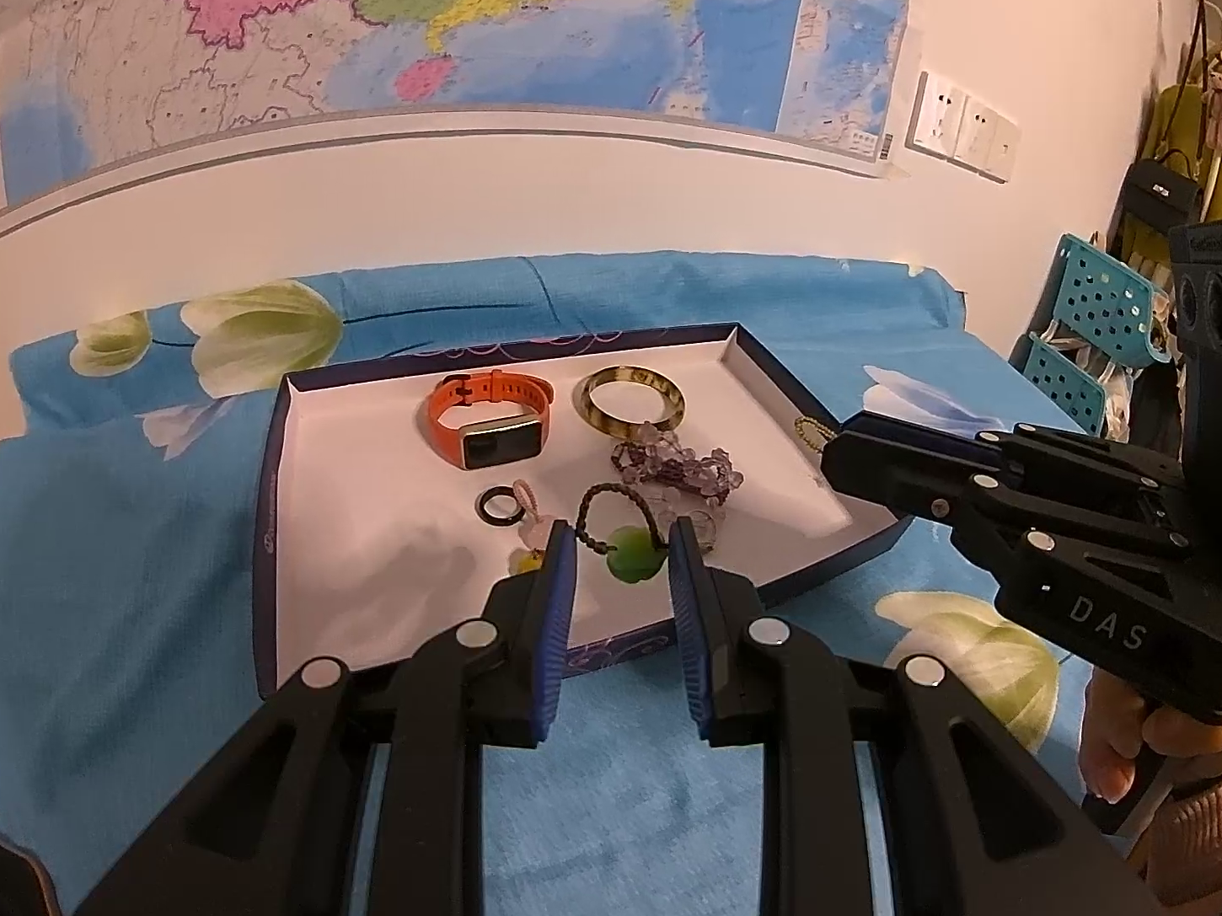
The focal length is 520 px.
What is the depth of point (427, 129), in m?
0.285
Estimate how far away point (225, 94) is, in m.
0.209
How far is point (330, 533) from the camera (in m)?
0.206
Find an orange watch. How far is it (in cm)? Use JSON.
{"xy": [509, 439], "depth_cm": 25.1}
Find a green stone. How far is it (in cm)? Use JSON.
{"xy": [635, 560], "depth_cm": 12.5}
